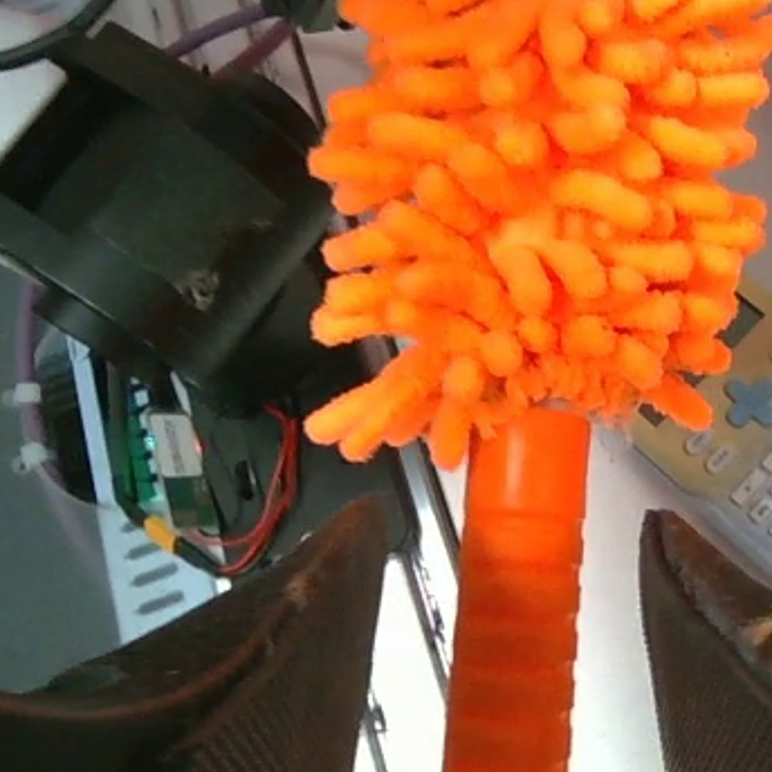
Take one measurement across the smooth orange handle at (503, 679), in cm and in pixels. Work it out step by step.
Real size ≈ 2.1 cm
Opposite edges: (452, 675), (572, 686)
Size in pixels = √((572 − 452)² + (686 − 675)²) = 121 px
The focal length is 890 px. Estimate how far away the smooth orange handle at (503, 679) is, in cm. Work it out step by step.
Distance = focal length × real size ÷ size in pixels = 890 × 2.1 ÷ 121 = 15.4 cm
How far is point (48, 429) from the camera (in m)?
0.362
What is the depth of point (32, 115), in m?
0.226
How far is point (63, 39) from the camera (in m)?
0.231
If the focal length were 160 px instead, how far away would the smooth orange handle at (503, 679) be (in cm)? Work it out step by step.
Distance = focal length × real size ÷ size in pixels = 160 × 2.1 ÷ 121 = 2.8 cm
